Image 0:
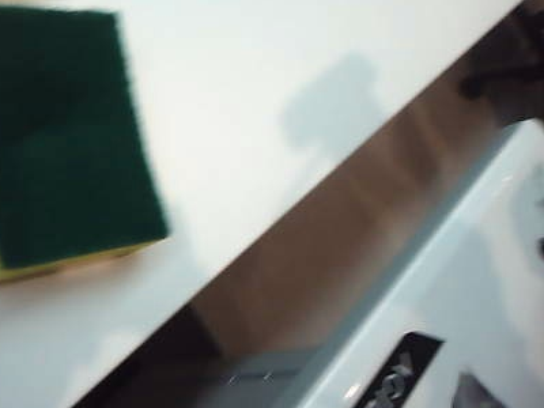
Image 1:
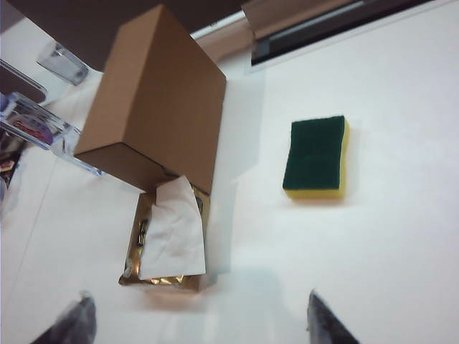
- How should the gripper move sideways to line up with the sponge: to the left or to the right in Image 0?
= left
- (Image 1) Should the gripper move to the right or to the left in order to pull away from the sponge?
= left
